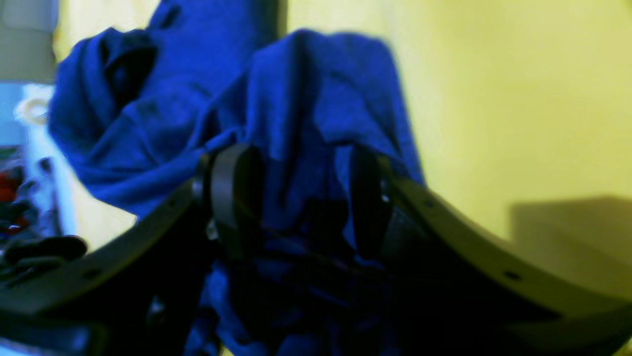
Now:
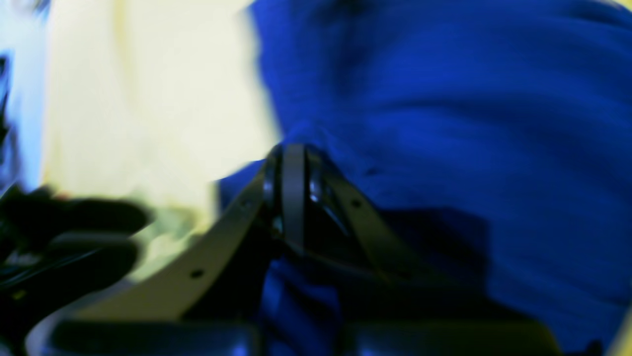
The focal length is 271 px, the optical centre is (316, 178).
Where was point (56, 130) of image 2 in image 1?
[82, 220]
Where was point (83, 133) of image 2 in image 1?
[91, 216]
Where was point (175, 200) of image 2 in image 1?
hidden
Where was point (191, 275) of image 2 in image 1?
on the gripper
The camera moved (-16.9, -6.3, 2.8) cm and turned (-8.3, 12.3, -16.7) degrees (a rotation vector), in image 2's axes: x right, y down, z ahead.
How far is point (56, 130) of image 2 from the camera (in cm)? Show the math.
Match in image 1: (82, 220)
Lens distortion: small
Without the rotation = (82, 220) rotated by (8.3, -12.3, 16.7) degrees = (-44, 89)
Disparity in x = -44 - 56 = -100 px
Pixels from centre = -44 - 316 = -360 px
Depth = (focal length · move right - pixels from centre · move ahead) / disparity = (271 · (-16.9) - (-360) · 2.8) / (-100) = (-4579.9 - (-1008)) / (-100) = -3571.9 / (-100) = 35.7 cm
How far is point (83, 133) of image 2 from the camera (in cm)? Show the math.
Match in image 1: (91, 216)
Lens distortion: small
Without the rotation = (91, 216) rotated by (8.3, -12.3, 16.7) degrees = (-29, 88)
Disparity in x = -29 - 83 = -112 px
Pixels from centre = -29 - 316 = -345 px
Depth = (focal length · move right - pixels from centre · move ahead) / disparity = (271 · (-16.9) - (-345) · 2.8) / (-112) = (-4579.9 - (-966)) / (-112) = -3613.9 / (-112) = 32.3 cm
